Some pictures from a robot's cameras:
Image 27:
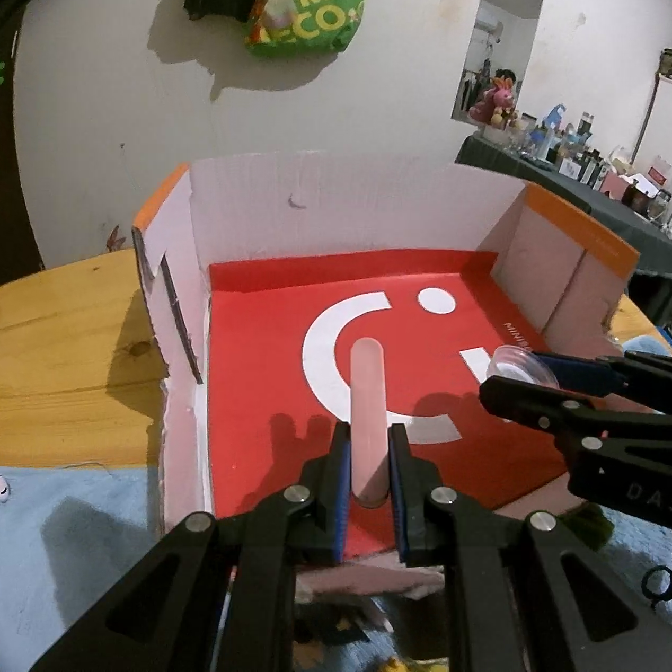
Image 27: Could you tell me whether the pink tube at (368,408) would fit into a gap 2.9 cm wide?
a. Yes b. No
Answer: a
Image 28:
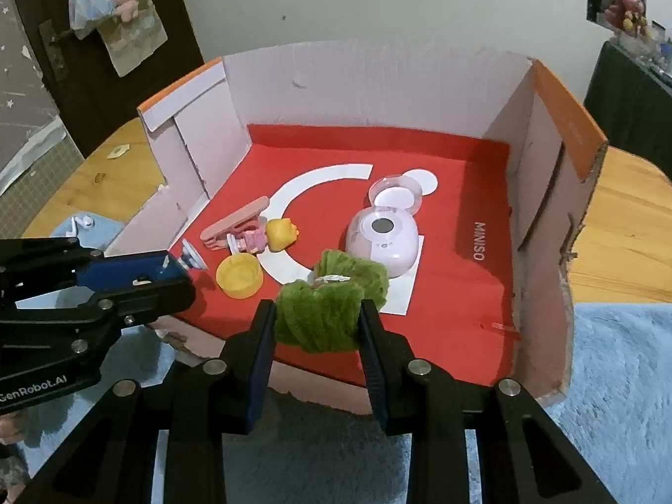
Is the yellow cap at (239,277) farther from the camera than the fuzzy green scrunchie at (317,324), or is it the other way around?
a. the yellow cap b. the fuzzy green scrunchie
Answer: a
